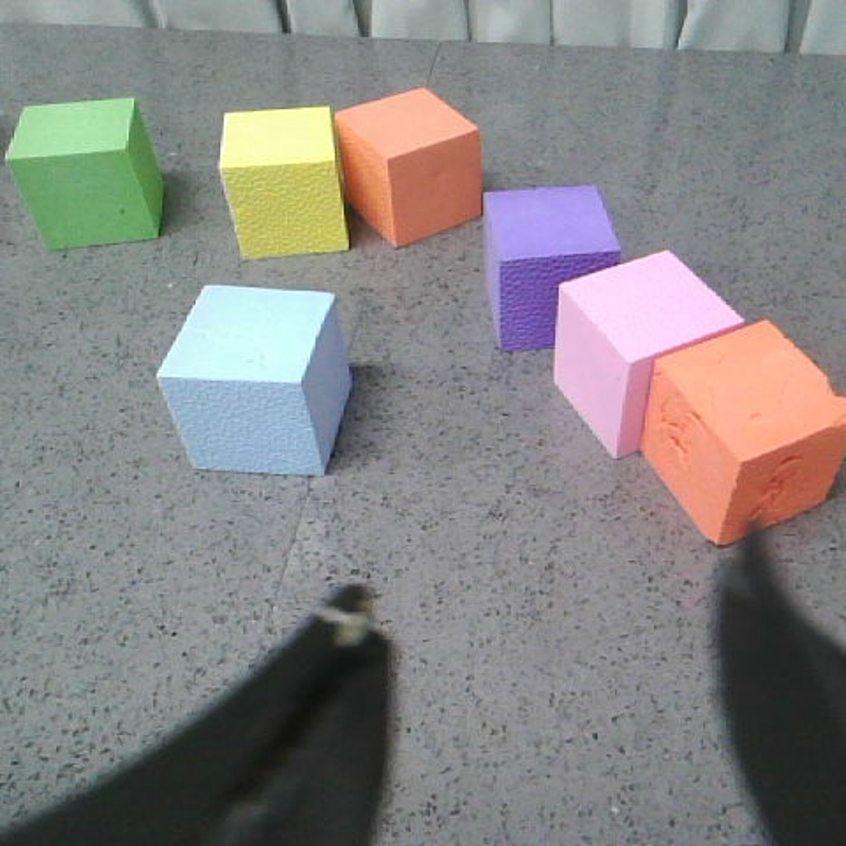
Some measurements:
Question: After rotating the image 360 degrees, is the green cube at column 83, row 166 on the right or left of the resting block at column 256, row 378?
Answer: left

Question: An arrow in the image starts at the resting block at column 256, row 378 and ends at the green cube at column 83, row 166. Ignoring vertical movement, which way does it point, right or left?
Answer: left

